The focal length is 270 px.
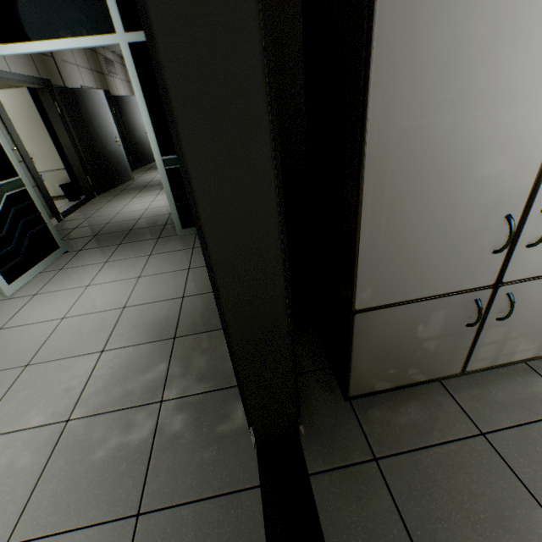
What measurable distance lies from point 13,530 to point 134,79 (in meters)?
3.39

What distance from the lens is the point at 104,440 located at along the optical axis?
4.46ft

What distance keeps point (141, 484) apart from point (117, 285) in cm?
191

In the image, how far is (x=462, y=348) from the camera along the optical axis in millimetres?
1253

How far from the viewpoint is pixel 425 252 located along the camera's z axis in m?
0.94

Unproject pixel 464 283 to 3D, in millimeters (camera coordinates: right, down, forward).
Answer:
(748, 47, 1048)

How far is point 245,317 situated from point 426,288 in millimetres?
700

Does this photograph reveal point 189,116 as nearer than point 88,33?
Yes

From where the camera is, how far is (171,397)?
60.2 inches

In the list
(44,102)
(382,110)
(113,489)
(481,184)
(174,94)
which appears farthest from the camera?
(44,102)

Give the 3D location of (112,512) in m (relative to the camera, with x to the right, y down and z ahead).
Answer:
(-0.65, 0.98, 1.10)

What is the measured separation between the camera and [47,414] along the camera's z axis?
4.98 ft

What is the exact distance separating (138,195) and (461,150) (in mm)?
6220

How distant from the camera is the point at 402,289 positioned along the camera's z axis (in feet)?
3.32

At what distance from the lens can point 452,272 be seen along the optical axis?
1010 millimetres

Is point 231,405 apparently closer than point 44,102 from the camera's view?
Yes

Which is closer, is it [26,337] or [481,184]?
[481,184]

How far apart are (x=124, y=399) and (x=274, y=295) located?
1302mm

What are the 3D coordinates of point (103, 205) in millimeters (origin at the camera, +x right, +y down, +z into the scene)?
(-3329, -1306, 5395)

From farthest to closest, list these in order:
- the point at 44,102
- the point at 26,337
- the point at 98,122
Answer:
the point at 98,122, the point at 44,102, the point at 26,337

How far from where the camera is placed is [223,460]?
48.3 inches

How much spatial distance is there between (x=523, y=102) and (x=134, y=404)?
80.5 inches

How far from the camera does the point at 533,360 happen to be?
4.88 ft
